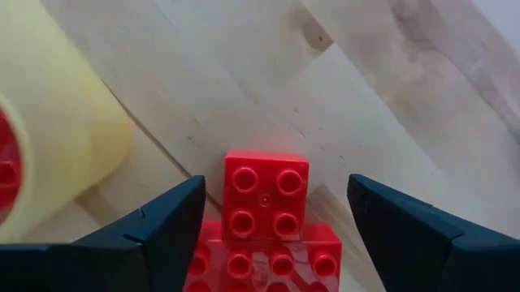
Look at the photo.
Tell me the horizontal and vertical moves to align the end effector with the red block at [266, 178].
left: 8 millimeters; up: 9 millimeters
